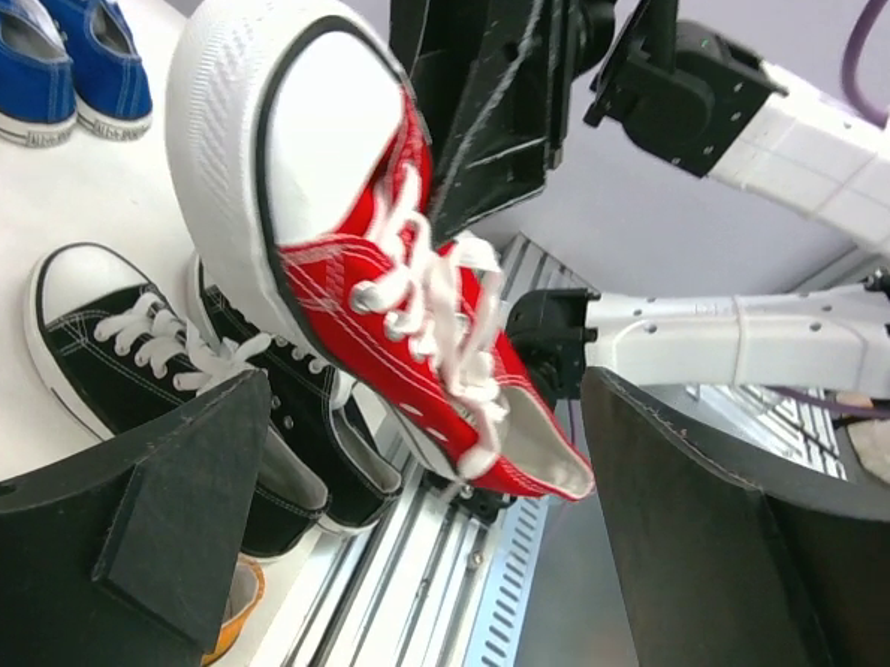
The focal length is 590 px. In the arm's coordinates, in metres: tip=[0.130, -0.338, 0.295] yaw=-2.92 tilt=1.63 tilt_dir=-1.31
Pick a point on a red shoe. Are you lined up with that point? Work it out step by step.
Red shoe: at (299, 159)
Where the gripper would land if it went straight down: (187, 643)
Offset right in the picture ≈ -0.048 m, after correcting for the viewing angle (in raw pixels, the point is right of the landing spot)
Offset up in the picture ≈ 0.032 m
Picture right, in the arm's axes = (cos(yaw), sin(yaw)) = (cos(-2.92), sin(-2.92)) = (-0.976, -0.220)
Picture up, in the arm's axes = (-sin(yaw), cos(yaw)) = (0.220, -0.976)
Move = offset right × picture right + offset up × picture up = -0.048 × (-0.976, -0.220) + 0.032 × (0.220, -0.976) = (0.054, -0.021) m
Goal = tip + move = (0.130, -0.338) + (0.054, -0.021) = (0.184, -0.359) m
Distance to move = √(0.054² + (-0.021)²) = 0.058 m
Lined up (within 0.02 m)? 0.058 ≥ 0.02, so no
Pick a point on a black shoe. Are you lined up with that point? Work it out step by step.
Black shoe: at (316, 413)
Where the gripper would land if it went straight down: (187, 643)
Offset right in the picture ≈ 0.036 m
Offset up in the picture ≈ 0.130 m
Picture right, in the arm's axes = (cos(yaw), sin(yaw)) = (cos(-2.92), sin(-2.92)) = (-0.976, -0.220)
Picture up, in the arm's axes = (-sin(yaw), cos(yaw)) = (0.220, -0.976)
Move = offset right × picture right + offset up × picture up = 0.036 × (-0.976, -0.220) + 0.130 × (0.220, -0.976) = (-0.007, -0.135) m
Goal = tip + move = (0.130, -0.338) + (-0.007, -0.135) = (0.123, -0.473) m
Distance to move = √((-0.007)² + (-0.135)²) = 0.135 m
Lined up (within 0.02 m)? 0.135 ≥ 0.02, so no
